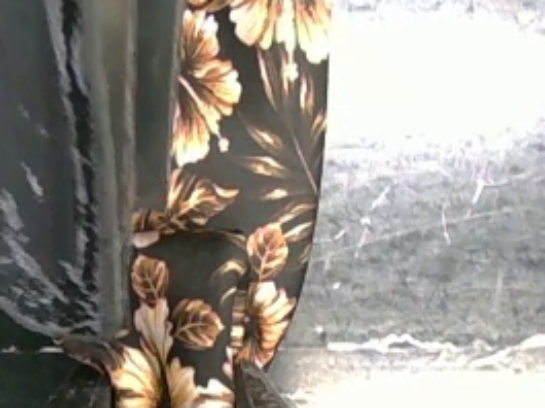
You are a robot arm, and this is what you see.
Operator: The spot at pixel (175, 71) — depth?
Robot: 4.5 in
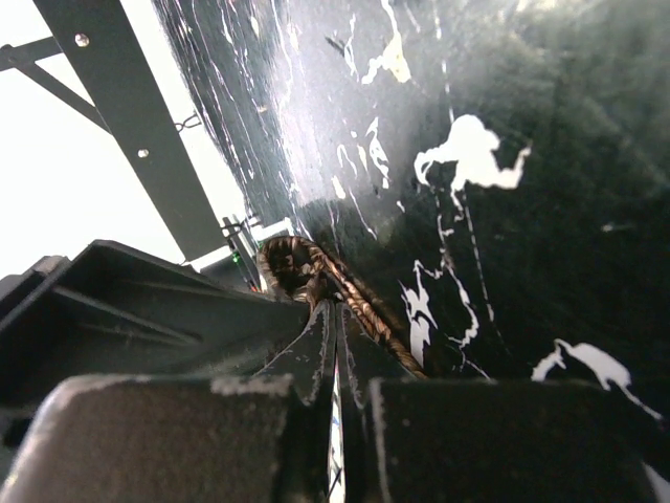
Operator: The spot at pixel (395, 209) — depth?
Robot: 3.2 in
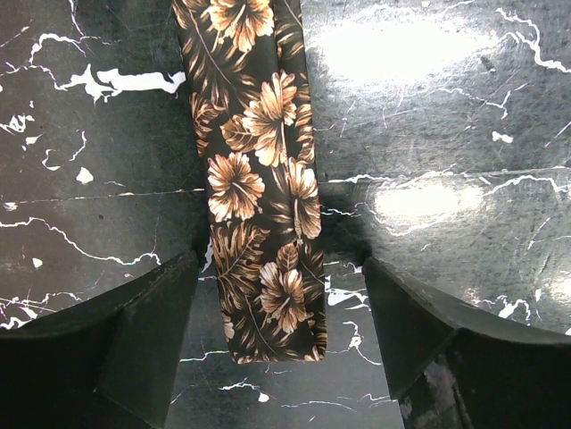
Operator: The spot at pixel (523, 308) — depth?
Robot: 6.4 in
